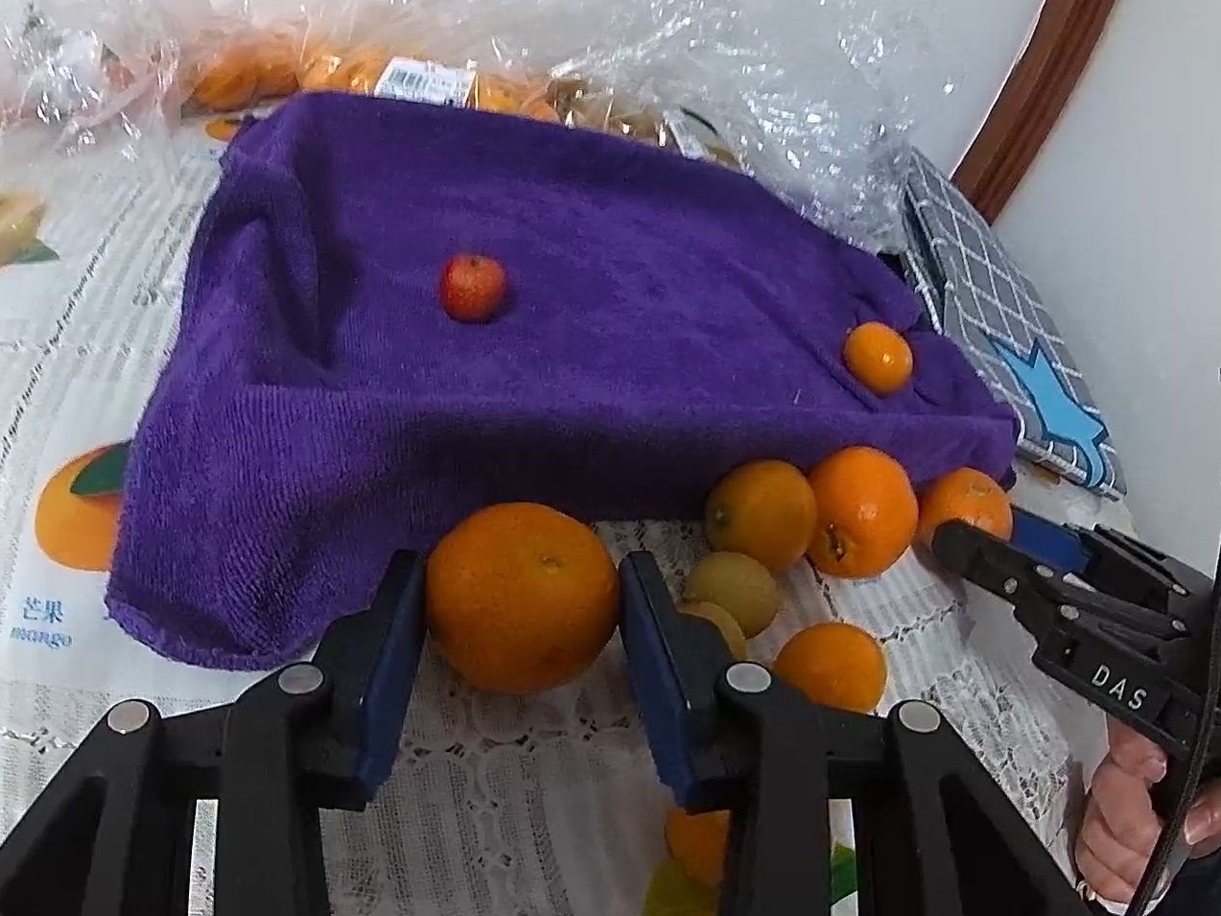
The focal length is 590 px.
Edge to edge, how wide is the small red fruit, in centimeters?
Roughly 2.2 centimetres.

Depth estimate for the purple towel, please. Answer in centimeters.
11.7 centimetres or so.

